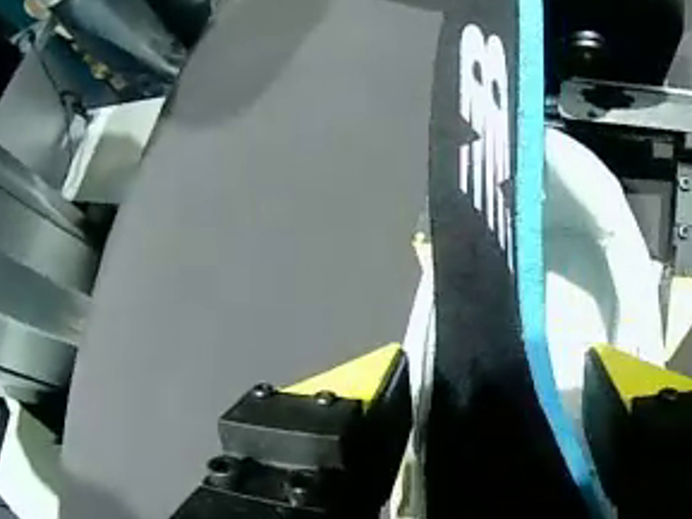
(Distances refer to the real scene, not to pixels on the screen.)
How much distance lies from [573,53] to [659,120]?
0.051 metres

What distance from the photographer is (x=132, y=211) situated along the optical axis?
1.308 ft

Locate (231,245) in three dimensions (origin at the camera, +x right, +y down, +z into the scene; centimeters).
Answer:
(-7.6, -0.7, 33.1)

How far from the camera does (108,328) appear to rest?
36.5 cm

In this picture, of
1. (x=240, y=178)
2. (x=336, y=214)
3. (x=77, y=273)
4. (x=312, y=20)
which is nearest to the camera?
(x=336, y=214)

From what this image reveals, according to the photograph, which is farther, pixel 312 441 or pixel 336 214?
pixel 336 214

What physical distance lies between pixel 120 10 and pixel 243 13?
32.73 inches

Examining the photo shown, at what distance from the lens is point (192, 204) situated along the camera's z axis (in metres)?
0.364

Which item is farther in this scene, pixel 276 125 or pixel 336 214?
pixel 276 125

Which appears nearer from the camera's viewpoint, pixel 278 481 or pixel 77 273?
pixel 278 481

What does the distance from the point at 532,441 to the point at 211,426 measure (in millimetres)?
242

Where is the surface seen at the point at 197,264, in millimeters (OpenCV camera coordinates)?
(-103, 6, 339)

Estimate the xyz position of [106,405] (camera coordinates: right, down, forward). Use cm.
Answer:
(-18.4, 11.3, 34.2)

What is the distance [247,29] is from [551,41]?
33.9 centimetres

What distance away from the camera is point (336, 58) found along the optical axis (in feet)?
1.153

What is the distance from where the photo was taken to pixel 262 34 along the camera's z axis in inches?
16.07

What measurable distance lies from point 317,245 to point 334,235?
1.2cm

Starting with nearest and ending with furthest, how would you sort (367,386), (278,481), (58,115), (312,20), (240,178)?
(278,481) < (367,386) < (240,178) < (312,20) < (58,115)

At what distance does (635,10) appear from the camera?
0.415 ft

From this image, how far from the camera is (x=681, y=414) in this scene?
0.073 m

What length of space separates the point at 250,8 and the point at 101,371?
0.342 metres

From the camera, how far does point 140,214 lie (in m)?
0.392

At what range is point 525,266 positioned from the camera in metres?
0.091
